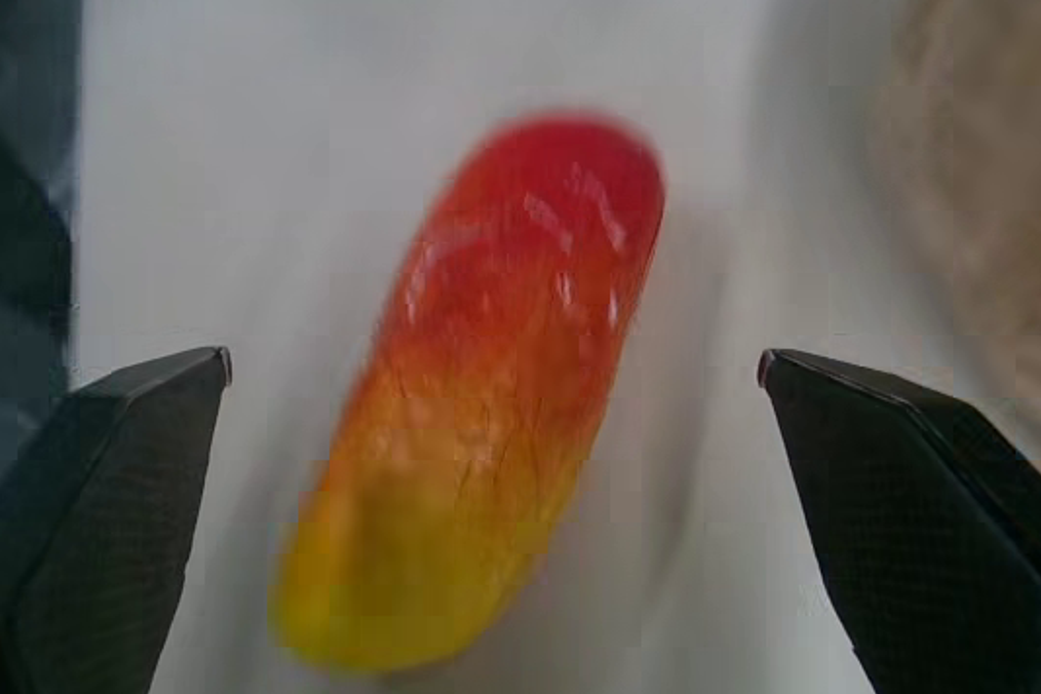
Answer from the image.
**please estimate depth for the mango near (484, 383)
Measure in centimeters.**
13.2

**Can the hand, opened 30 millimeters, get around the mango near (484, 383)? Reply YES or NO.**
NO.

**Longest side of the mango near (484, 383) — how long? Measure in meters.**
0.115

